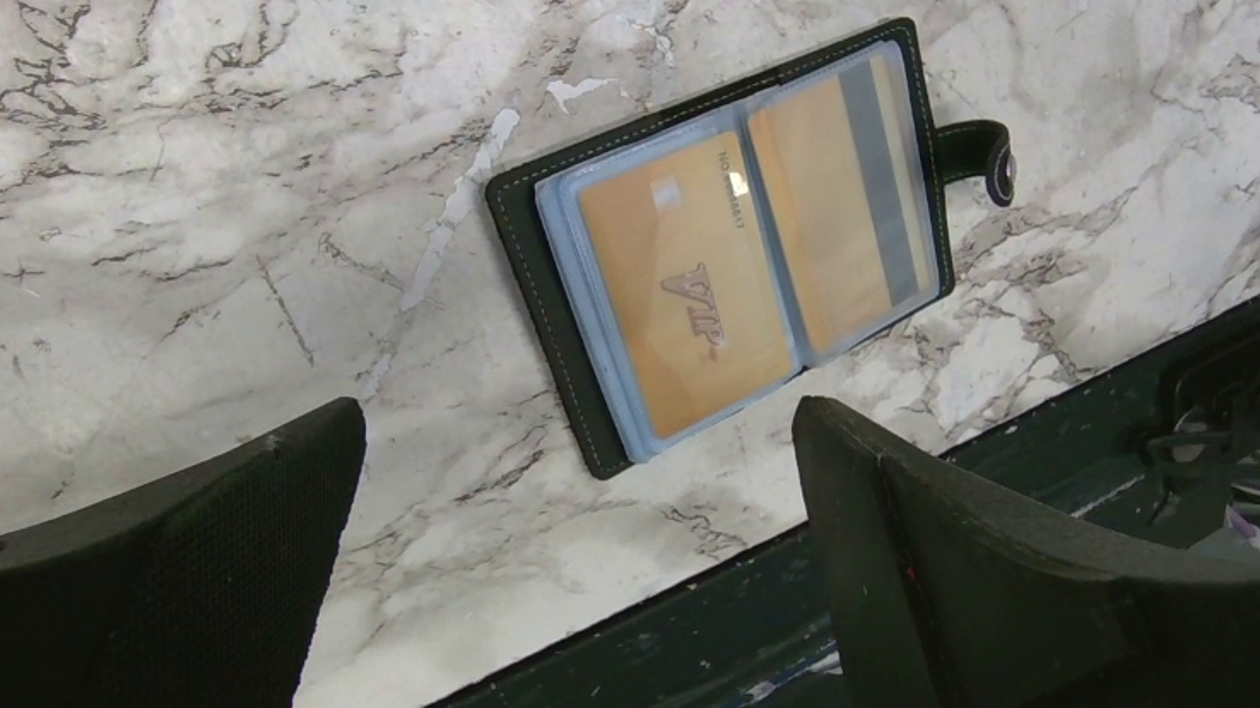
Quick check: width of the card holder at (x=727, y=241)?
9.8 cm.
What's your best estimate of how long the card holder at (x=727, y=241) is?
16.0 cm.
